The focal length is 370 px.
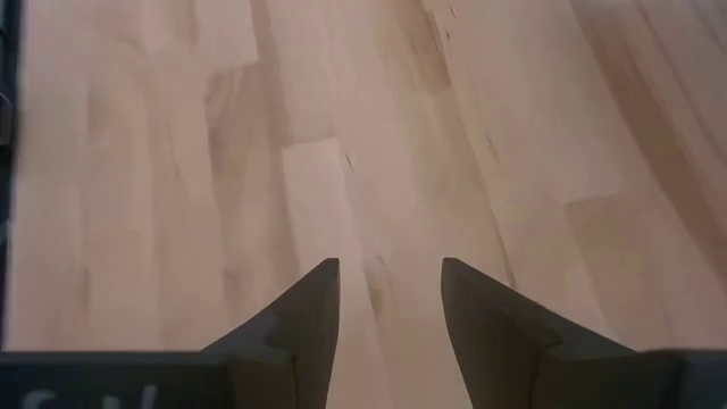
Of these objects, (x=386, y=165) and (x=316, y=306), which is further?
(x=386, y=165)

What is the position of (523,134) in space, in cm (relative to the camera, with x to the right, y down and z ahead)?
(11.7, -5.2, 26.1)

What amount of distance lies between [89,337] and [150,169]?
0.392 feet

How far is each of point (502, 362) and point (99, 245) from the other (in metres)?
0.279

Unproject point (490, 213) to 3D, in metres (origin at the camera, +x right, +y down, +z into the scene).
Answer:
(0.088, 0.004, 0.247)

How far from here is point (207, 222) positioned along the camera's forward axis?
256 millimetres

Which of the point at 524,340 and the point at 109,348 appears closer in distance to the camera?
the point at 524,340

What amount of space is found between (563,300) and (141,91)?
13.42 inches

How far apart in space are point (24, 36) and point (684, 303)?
1.745 feet

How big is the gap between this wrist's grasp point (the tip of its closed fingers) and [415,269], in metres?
0.134

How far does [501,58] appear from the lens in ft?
0.919

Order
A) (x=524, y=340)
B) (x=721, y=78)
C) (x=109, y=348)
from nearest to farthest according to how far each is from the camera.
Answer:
(x=524, y=340) < (x=109, y=348) < (x=721, y=78)

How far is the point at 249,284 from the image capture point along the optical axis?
0.243m

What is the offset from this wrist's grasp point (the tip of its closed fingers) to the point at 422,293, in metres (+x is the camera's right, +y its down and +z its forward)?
(0.030, 0.036, 0.126)

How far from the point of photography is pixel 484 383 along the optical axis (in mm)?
79

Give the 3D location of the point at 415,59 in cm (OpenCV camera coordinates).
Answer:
(4.4, -11.4, 28.4)

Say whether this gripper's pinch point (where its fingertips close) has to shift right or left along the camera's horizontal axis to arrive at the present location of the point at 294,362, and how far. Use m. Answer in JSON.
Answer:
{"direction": "left", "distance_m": 0.020}

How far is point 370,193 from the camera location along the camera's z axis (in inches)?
10.04

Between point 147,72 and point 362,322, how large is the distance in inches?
10.14

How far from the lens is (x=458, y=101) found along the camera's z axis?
0.890 ft

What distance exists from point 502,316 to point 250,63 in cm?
28.2

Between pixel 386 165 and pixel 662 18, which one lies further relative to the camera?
pixel 662 18

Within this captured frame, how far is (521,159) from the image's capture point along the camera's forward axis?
25.6 centimetres

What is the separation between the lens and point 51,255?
0.256 meters

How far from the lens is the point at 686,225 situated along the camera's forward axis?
9.39 inches

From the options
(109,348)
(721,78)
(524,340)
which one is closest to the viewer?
(524,340)

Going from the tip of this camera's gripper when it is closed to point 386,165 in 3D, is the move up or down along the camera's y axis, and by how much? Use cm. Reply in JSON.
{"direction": "up", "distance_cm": 4.8}
